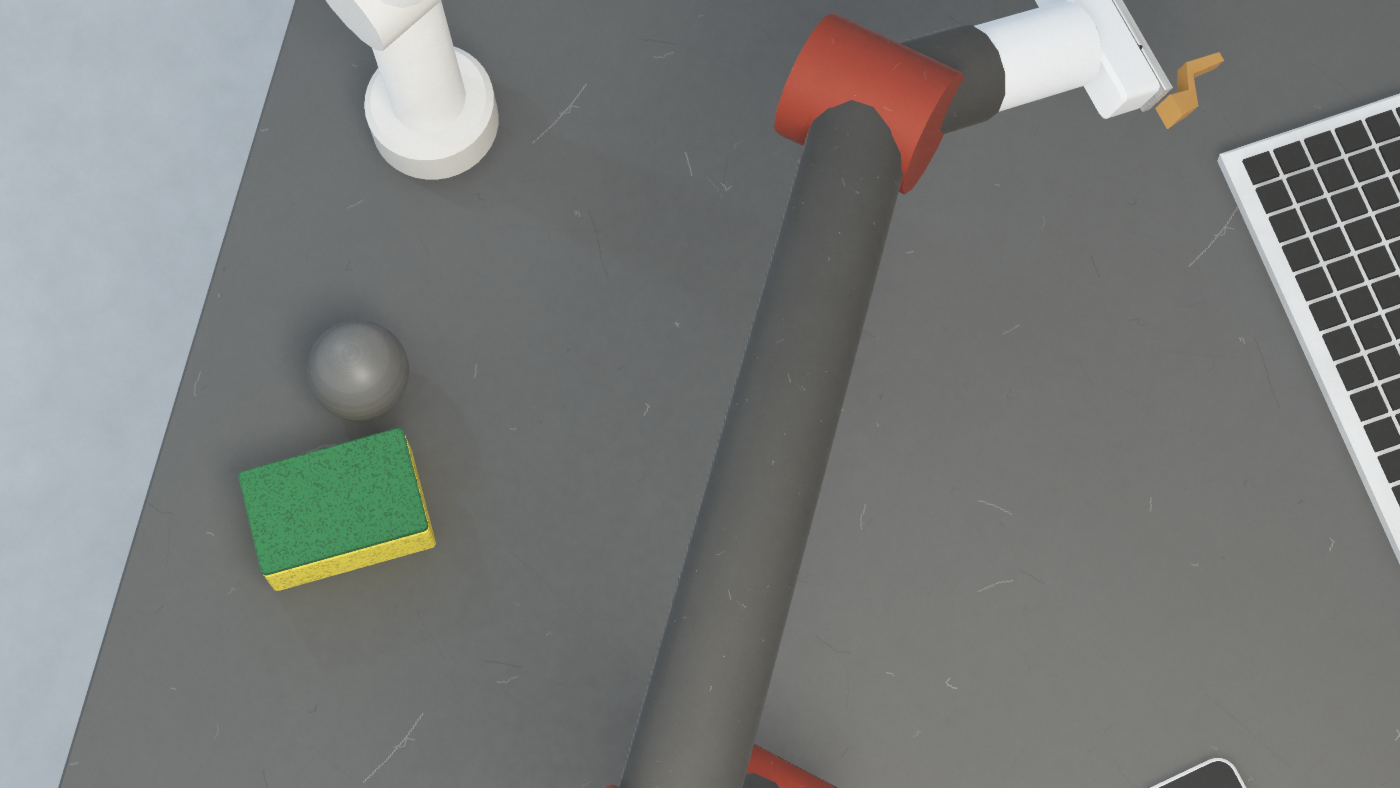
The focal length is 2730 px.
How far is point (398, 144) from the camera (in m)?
1.566
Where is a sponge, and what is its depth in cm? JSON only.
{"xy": [336, 509], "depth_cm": 149.0}
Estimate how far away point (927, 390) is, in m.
1.541
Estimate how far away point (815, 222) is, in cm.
130.9
